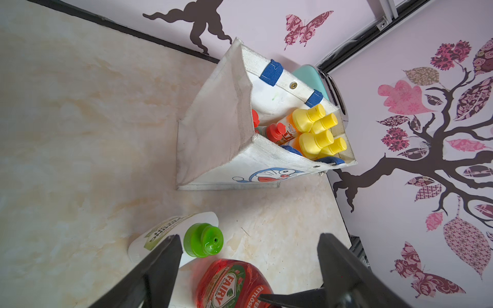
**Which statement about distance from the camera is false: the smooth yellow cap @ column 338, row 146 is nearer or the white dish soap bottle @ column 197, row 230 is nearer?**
the smooth yellow cap is nearer

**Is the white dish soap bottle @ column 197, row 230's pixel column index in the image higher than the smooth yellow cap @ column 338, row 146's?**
no

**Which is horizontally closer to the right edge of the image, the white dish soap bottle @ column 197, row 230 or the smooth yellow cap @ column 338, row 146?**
the smooth yellow cap

